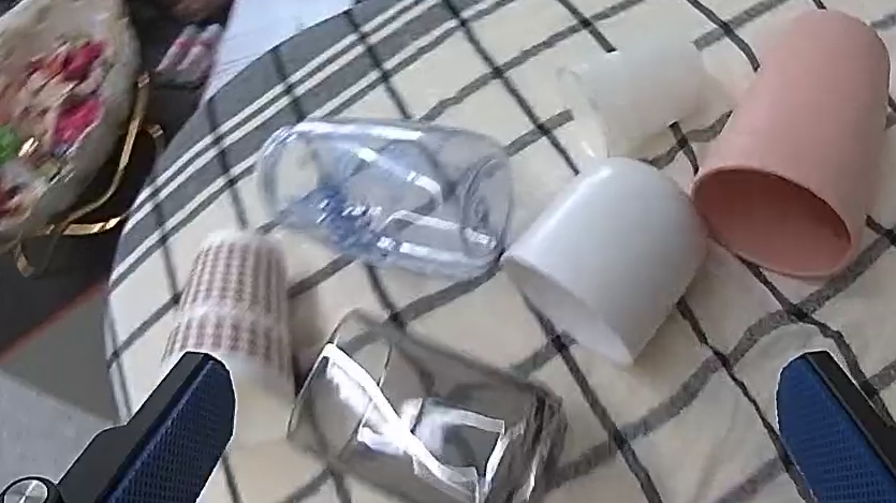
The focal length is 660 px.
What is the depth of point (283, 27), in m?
0.633
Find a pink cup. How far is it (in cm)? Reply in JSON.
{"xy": [797, 161], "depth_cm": 22.3}
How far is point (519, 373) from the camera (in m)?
0.284
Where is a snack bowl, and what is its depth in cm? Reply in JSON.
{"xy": [30, 118], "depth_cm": 54.8}
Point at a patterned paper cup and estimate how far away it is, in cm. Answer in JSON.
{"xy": [234, 306], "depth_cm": 28.1}
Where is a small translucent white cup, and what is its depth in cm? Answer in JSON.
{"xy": [636, 86], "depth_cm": 30.2}
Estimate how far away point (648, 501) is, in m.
0.236
